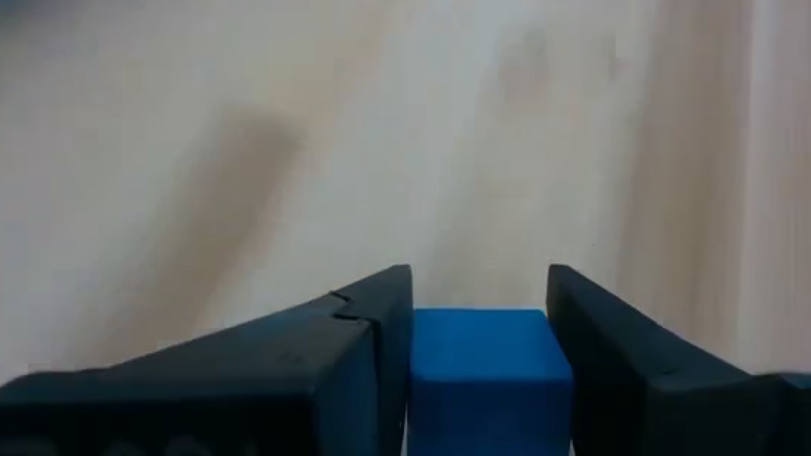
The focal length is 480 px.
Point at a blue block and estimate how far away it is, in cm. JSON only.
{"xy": [491, 371], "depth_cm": 8.2}
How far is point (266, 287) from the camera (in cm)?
12.9
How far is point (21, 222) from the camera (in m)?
0.135
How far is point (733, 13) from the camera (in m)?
0.189
